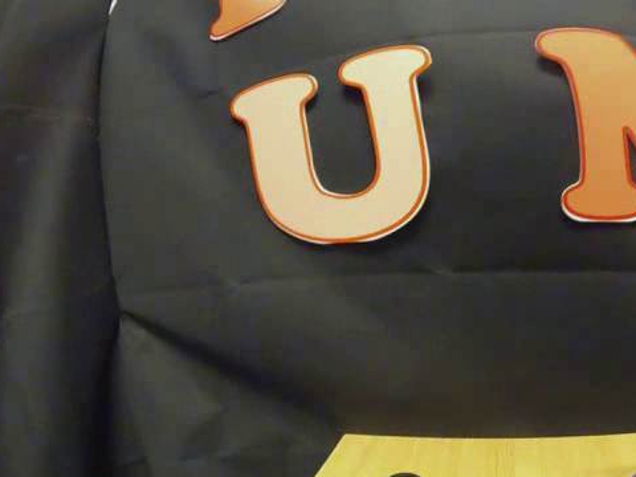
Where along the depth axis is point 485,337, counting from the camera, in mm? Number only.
590
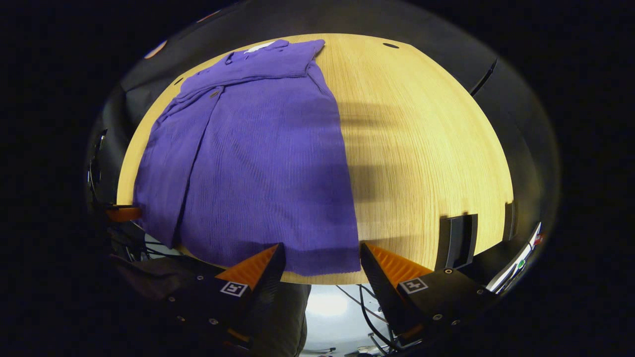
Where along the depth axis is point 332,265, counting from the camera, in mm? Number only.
134
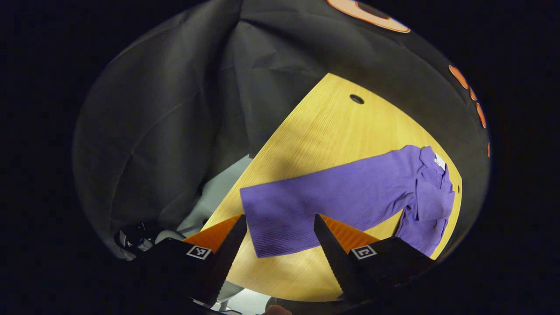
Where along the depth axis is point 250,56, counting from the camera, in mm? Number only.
435
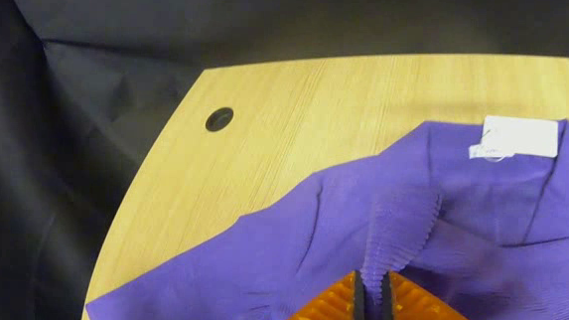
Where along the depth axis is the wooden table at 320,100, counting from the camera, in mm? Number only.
460
